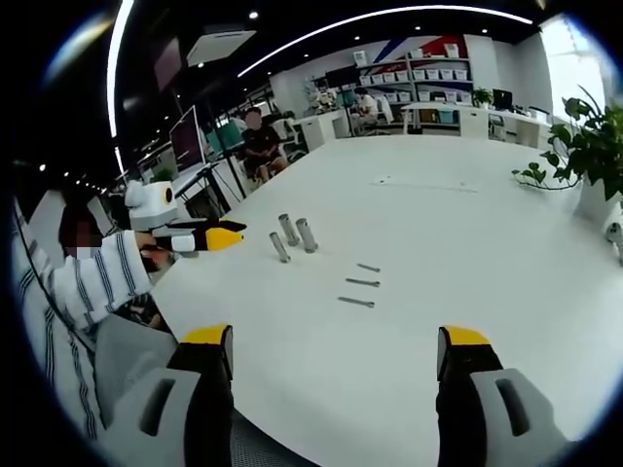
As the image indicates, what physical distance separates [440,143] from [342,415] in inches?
37.49

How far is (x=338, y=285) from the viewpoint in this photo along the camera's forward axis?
1.003ft

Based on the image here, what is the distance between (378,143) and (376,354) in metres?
0.904

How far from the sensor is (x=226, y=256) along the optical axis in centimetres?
45.4

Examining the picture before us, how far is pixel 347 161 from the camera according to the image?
74.6cm

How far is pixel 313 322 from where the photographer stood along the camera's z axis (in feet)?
0.872

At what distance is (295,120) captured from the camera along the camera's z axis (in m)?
3.485

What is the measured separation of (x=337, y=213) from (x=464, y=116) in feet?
8.632

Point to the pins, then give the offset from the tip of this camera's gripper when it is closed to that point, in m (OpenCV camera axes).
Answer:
[307,234], offset (-0.034, -0.068, 0.238)

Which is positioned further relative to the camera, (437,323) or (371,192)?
(371,192)

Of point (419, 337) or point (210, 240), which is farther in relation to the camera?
point (210, 240)

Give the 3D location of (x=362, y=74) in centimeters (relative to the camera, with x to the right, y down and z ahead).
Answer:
(95.5, -408.4, 386.8)

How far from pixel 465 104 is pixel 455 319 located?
3808 millimetres

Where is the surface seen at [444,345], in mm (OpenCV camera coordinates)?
(64, 57, 86)

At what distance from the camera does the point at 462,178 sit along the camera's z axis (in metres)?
0.453

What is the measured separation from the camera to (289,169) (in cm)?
85.6

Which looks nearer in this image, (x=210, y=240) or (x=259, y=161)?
(x=210, y=240)

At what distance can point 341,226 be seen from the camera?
1.394ft
